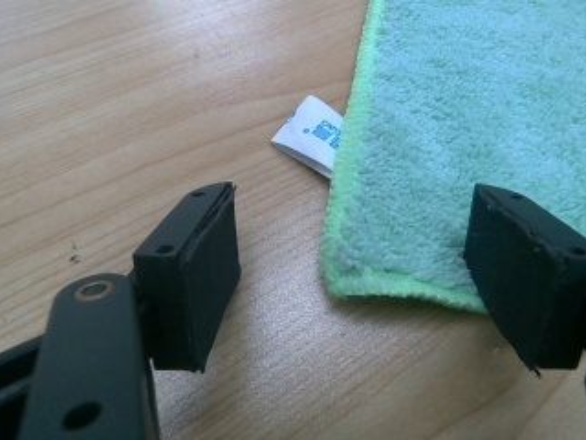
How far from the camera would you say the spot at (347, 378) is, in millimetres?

93 mm

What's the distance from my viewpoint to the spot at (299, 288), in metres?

0.103 m

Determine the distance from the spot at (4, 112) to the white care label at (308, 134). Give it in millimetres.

98 mm

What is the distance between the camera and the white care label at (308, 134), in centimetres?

12.2 cm

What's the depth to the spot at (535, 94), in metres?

0.126 m

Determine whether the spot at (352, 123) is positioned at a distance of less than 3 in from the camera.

no

